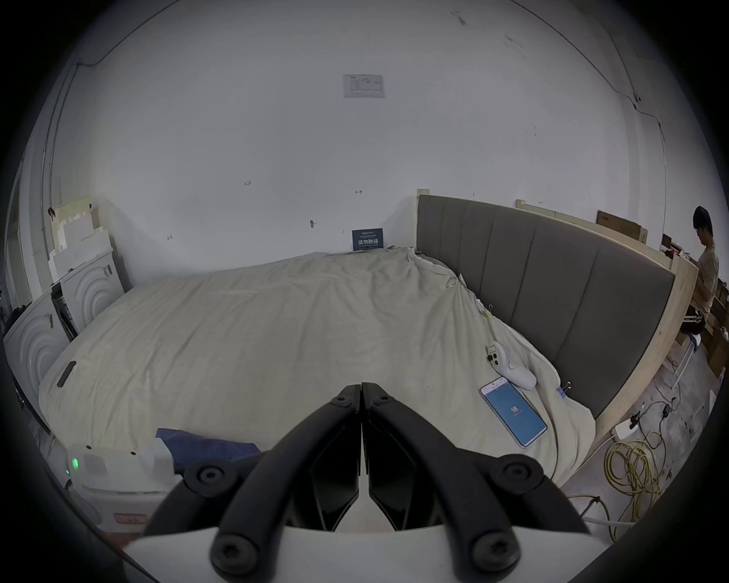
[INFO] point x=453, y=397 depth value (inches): 13.9
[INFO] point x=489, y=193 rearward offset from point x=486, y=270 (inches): 24.5
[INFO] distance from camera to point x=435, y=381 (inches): 15.3
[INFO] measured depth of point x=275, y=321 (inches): 23.6
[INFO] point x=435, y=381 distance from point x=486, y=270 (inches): 14.5
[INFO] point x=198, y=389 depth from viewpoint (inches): 14.3
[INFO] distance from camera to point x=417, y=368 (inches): 16.6
